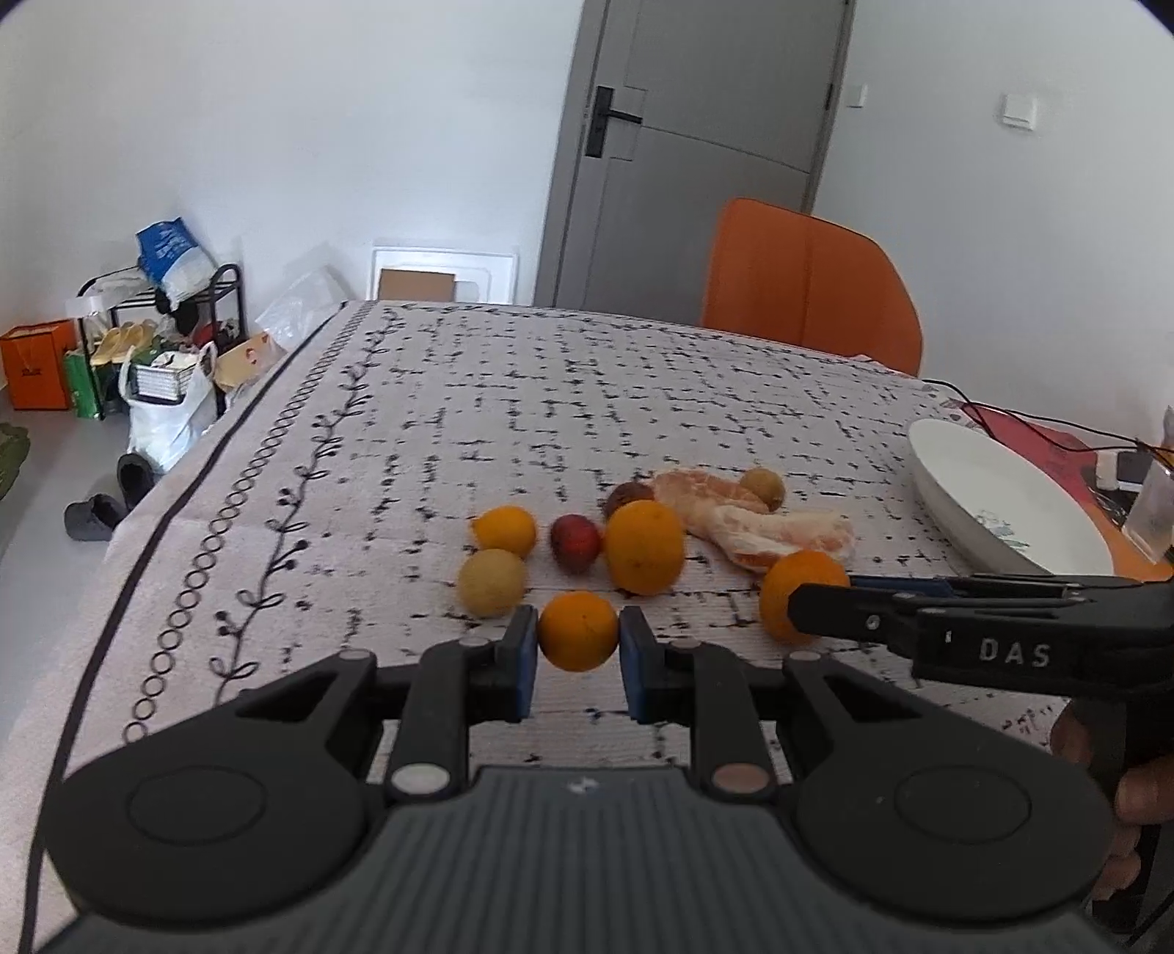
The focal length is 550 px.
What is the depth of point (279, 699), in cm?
7.5
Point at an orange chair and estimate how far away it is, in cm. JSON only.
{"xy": [808, 287], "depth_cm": 83.4}
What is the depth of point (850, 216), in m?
1.397
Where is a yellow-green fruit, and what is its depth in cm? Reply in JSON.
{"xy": [492, 580], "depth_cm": 20.0}
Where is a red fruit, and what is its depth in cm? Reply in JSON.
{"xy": [577, 542], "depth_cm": 22.5}
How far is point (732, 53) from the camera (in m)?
1.262
